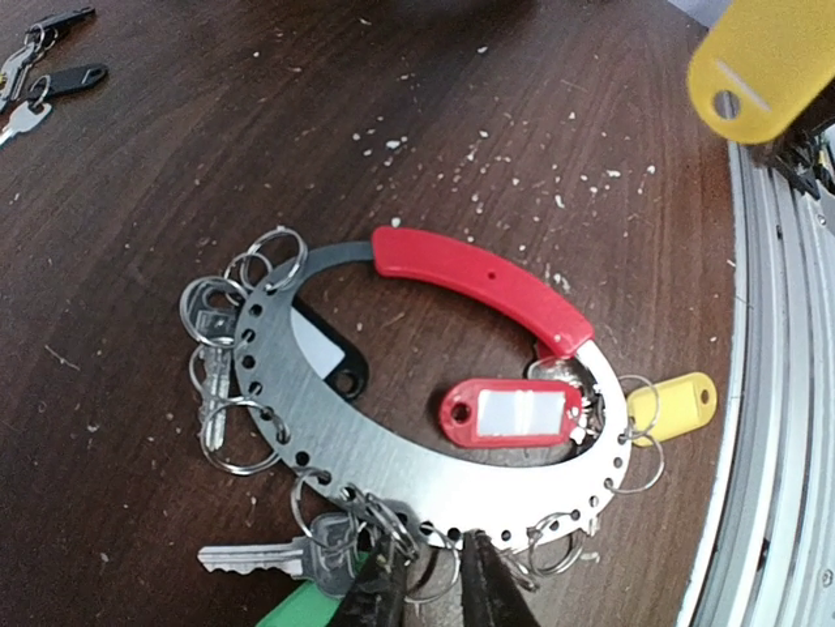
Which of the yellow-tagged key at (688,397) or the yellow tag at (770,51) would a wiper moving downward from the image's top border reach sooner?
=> the yellow tag
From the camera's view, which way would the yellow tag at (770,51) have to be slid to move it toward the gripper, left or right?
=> left
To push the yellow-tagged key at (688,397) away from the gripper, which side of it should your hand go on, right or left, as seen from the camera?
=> left
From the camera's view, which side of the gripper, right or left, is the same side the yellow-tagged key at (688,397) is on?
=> right
